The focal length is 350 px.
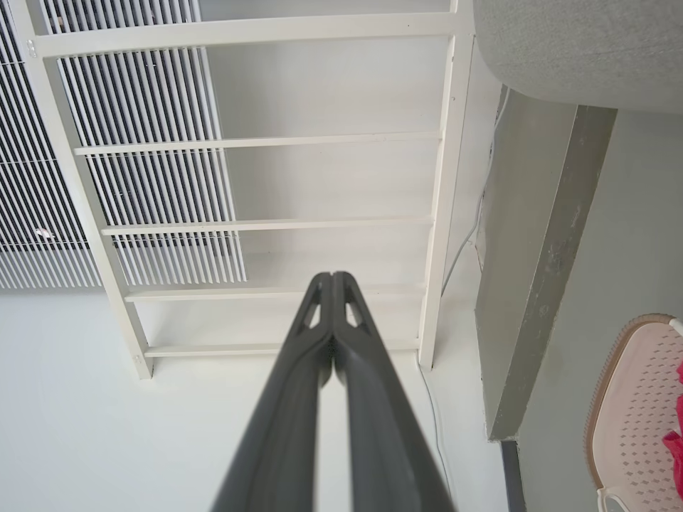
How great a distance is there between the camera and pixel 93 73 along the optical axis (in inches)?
27.15

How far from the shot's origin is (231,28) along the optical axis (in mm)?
642

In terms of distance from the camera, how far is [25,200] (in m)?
0.917

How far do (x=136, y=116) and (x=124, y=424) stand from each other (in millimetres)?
842

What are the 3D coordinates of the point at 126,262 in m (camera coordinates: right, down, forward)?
(-0.586, 0.017, 0.918)

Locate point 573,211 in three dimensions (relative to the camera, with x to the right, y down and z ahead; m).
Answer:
(0.436, -0.084, 0.673)

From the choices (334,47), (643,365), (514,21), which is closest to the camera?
(514,21)

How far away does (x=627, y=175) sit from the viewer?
1.907 ft

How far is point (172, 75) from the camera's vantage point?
70.3cm

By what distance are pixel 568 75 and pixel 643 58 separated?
0.076 meters

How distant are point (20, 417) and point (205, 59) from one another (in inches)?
45.00

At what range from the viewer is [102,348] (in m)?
1.027

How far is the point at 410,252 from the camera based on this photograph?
1113 mm

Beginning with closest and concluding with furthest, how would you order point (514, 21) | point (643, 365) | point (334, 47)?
1. point (514, 21)
2. point (643, 365)
3. point (334, 47)

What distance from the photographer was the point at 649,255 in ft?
1.783

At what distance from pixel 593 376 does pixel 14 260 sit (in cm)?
156.1

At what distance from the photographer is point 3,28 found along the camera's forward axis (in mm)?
690

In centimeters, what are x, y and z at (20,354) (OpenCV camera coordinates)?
(-100.0, 30.9, 101.0)

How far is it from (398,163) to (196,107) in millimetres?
555

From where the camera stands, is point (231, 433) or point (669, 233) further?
point (231, 433)

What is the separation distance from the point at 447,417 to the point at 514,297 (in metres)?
0.406

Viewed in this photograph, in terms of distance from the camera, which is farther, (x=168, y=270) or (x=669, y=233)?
(x=168, y=270)
